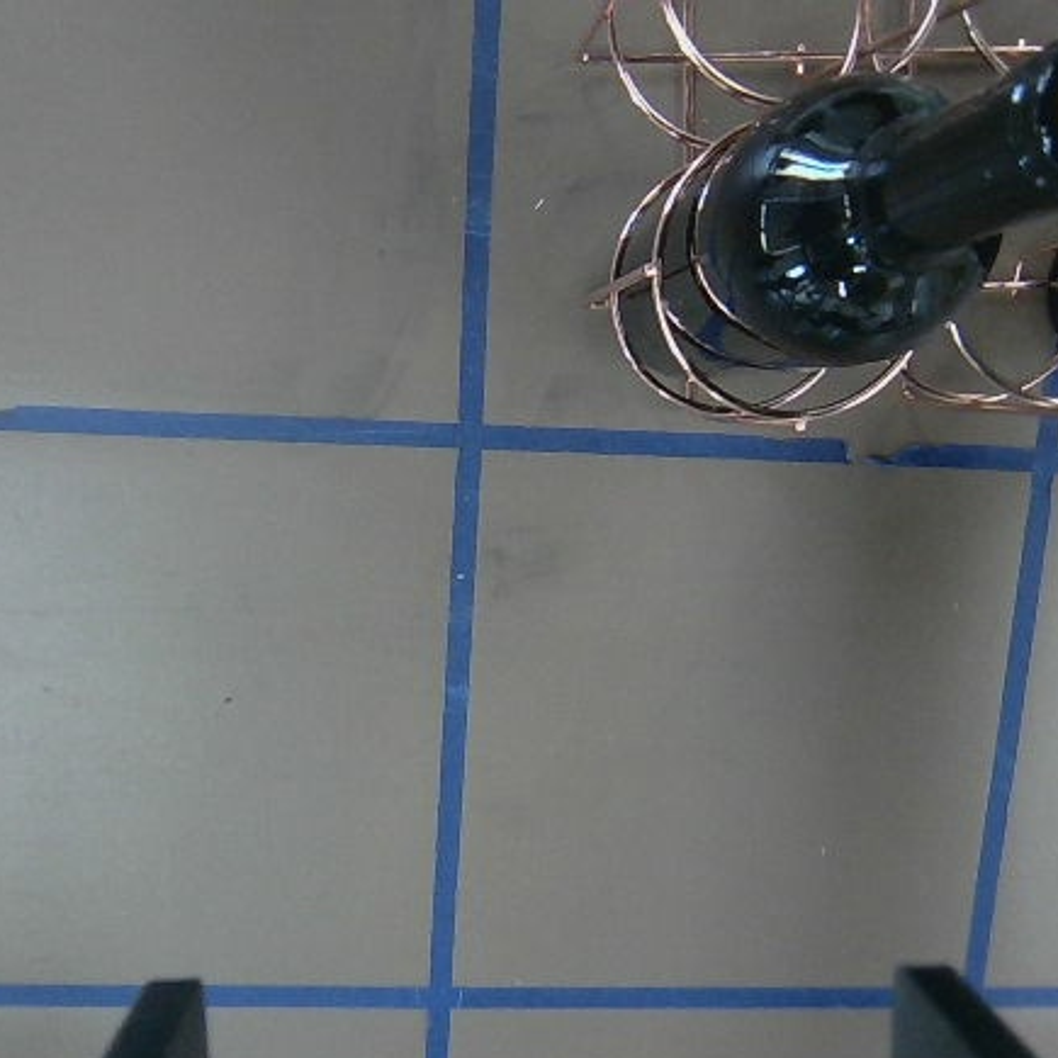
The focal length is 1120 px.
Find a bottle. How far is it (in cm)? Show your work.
Location: (845, 224)
Edge pixels: (841, 79), (976, 285)
Apparent size = √((976 - 841)² + (285 - 79)²) = 246 px
Physical size ≈ 6.1 cm
Depth = focal length · physical size / apparent size = 1120 · 6.1 / 246 = 27.8 cm
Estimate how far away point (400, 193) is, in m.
0.427
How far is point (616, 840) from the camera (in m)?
0.479
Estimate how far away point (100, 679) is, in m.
0.452
